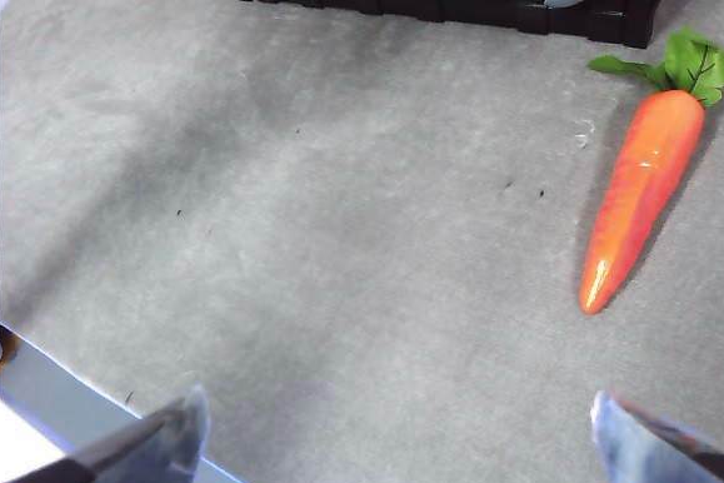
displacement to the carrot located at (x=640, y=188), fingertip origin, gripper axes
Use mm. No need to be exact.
135 to the right, 14 up, 208 forward
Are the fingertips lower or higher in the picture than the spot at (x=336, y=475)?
higher
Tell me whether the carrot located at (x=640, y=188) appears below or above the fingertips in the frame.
above
